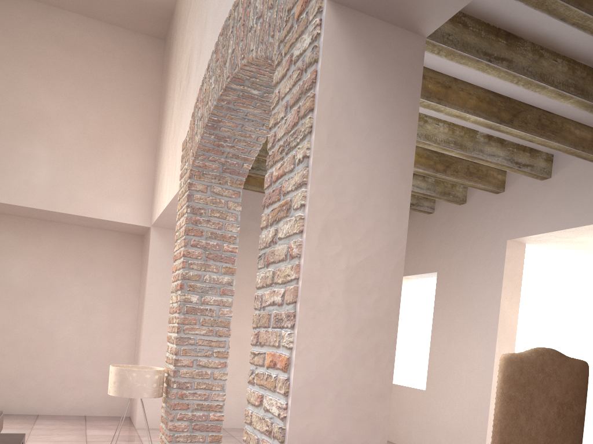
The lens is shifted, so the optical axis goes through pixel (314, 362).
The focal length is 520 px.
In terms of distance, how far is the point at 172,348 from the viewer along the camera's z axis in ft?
12.5

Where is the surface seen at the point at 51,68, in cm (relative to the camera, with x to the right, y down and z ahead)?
(-266, -297, 531)

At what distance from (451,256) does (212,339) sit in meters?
2.97

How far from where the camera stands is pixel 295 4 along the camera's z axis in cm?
191

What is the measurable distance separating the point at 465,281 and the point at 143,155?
3709mm

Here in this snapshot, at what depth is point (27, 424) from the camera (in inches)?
218

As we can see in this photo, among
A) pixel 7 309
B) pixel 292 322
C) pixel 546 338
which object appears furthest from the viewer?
pixel 546 338

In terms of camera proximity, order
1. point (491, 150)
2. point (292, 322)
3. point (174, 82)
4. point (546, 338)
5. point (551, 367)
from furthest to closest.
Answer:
point (546, 338)
point (174, 82)
point (491, 150)
point (551, 367)
point (292, 322)

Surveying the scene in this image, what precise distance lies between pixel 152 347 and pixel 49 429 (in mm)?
1329

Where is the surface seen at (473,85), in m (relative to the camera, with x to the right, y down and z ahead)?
(1.04, -1.80, 3.40)

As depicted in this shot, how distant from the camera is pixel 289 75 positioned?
6.31ft

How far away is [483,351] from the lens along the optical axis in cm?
505

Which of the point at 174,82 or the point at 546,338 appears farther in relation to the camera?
the point at 546,338

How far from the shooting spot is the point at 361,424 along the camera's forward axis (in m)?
1.83

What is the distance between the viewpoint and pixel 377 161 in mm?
1783

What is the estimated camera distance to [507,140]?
13.9ft

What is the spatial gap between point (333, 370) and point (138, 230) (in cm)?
503

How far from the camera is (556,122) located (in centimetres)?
372

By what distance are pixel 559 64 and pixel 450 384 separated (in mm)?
3136

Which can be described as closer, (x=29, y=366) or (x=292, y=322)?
(x=292, y=322)

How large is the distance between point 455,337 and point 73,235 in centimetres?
448

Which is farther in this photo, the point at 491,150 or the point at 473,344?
the point at 473,344

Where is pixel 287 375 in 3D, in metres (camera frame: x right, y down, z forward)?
(-0.09, 0.04, 1.74)
